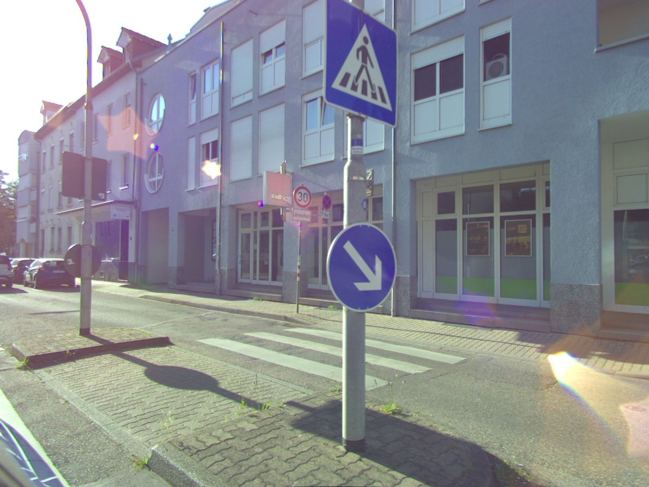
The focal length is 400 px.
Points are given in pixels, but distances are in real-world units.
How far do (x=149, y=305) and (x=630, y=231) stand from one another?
20.5 m

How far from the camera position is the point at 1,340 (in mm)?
11880

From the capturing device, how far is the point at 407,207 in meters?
10.0

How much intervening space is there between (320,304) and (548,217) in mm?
7692

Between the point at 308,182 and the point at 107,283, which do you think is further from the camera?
the point at 107,283

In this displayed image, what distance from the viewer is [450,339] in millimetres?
9353

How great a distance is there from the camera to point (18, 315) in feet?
61.7

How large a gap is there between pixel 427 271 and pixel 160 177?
1476cm

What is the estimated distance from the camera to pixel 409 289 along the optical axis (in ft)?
32.5

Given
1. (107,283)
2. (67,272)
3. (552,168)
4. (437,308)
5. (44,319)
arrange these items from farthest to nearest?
(67,272) → (107,283) → (44,319) → (437,308) → (552,168)

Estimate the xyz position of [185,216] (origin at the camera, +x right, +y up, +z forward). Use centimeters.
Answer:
(-603, 116, 1772)

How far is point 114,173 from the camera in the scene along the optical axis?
2343 cm

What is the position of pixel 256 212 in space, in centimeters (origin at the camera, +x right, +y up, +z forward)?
(-238, 106, 1429)

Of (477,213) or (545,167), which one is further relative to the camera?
(477,213)

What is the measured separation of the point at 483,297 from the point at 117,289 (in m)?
19.5

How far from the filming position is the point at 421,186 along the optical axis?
9.77 meters

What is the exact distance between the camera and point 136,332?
13414mm

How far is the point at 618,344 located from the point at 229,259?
1218cm

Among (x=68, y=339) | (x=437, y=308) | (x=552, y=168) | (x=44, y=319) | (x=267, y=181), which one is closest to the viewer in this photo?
(x=552, y=168)

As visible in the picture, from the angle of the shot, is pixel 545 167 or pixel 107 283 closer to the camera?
pixel 545 167

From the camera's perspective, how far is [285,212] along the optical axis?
41.5ft

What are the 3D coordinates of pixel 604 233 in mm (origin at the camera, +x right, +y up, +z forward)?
(5128, 179, 7250)

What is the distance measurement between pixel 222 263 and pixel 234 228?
1.37m
